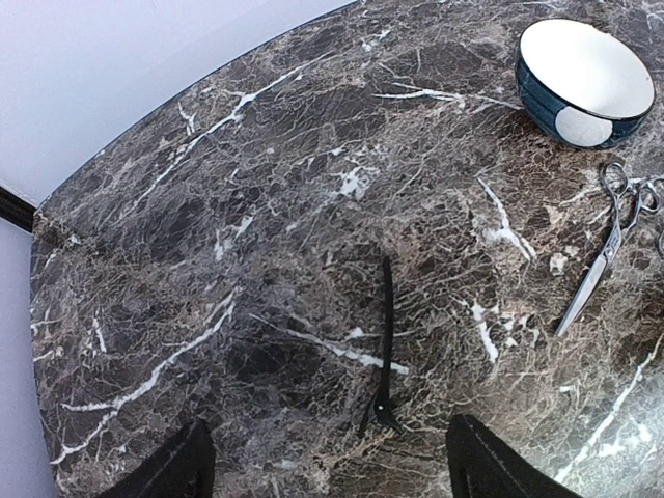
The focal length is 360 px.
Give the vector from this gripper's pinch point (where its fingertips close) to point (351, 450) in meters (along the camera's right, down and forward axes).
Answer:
(0.015, 0.070, 0.104)

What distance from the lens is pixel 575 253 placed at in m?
0.201

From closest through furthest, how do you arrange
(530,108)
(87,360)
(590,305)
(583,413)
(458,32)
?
(583,413) → (590,305) → (530,108) → (87,360) → (458,32)

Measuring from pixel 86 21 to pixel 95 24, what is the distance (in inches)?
0.48

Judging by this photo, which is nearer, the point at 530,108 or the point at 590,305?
the point at 590,305

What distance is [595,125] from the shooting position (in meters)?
0.172

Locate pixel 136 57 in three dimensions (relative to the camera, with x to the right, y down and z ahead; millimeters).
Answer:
(-222, -229, 341)

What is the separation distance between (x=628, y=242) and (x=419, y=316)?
0.167m

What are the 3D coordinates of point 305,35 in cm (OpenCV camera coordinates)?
(-2.0, -24.7, 36.0)

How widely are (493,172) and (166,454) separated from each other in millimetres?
258

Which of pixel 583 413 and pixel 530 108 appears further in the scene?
pixel 530 108

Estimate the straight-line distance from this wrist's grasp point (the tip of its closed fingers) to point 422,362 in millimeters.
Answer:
129

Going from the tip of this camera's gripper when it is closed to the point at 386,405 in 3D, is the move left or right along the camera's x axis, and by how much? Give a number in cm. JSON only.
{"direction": "right", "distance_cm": 3.5}

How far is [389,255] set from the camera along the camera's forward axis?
23.8 cm

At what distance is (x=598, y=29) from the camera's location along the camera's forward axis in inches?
10.34

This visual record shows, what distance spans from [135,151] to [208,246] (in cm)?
18.5

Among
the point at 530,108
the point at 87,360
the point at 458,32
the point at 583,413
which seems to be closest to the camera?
the point at 583,413

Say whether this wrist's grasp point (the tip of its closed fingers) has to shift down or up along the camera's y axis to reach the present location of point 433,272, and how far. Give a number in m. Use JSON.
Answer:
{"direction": "up", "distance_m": 0.040}

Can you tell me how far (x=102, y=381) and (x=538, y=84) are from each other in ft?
1.368

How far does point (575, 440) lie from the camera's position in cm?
15.8

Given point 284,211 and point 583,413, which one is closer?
point 583,413

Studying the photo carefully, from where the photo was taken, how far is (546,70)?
0.215 metres

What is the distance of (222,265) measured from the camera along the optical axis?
0.271m

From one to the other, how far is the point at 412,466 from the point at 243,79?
0.388 m

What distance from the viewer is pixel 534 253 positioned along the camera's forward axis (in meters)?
0.210

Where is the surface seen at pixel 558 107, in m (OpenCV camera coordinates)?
(0.153, -0.093, 0.183)

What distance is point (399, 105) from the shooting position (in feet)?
0.931
